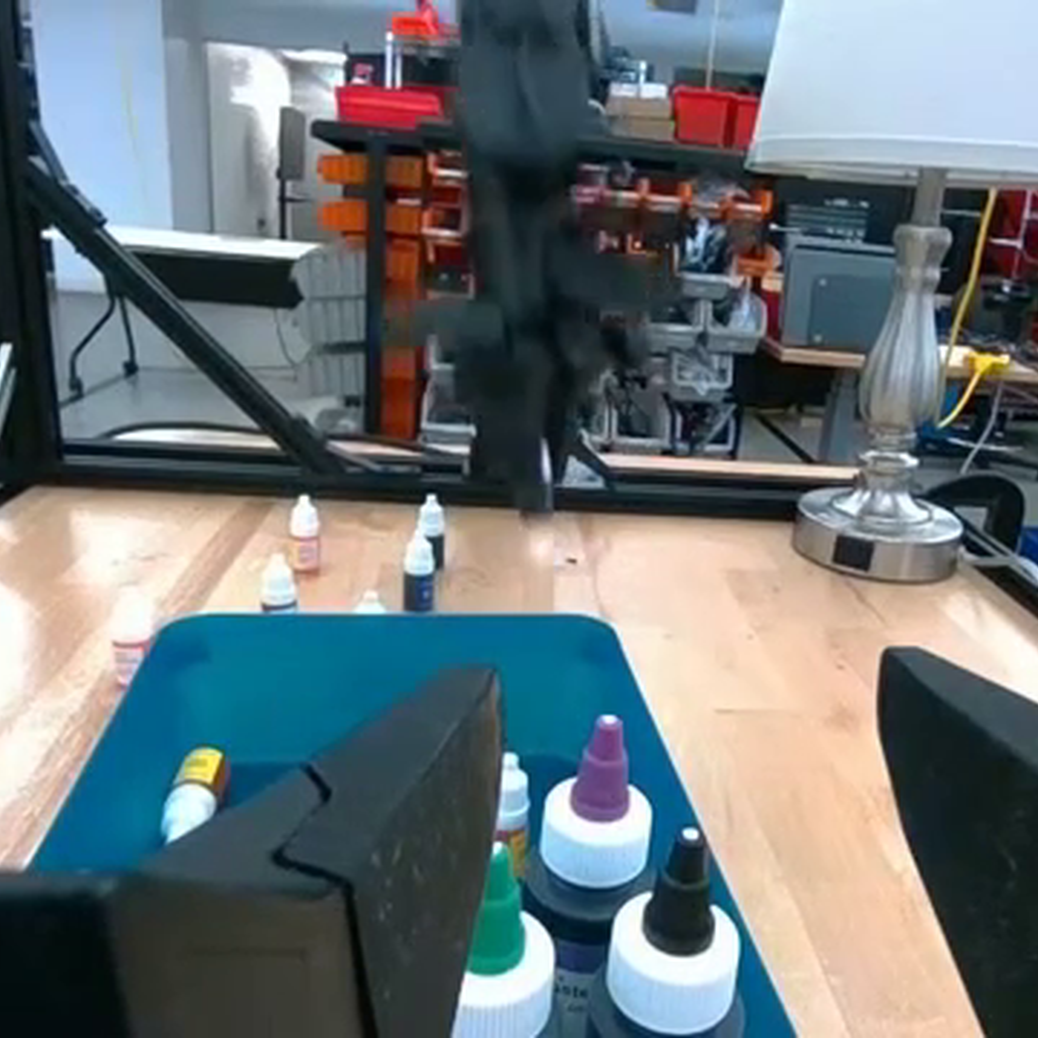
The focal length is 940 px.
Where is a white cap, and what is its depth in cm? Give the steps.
Position in the image: (673, 990)
Edges: (611, 958), (736, 975)
Span in the image = √((736 - 611)² + (975 - 958)²) = 126 px
Physical span ≈ 2.6 cm
Depth = focal length · physical span / span in the image = 940 · 2.6 / 126 = 19.4 cm
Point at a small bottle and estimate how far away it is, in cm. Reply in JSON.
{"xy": [200, 788], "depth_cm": 35.5}
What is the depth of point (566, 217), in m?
0.48
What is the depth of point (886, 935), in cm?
33.9
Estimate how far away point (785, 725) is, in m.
0.47
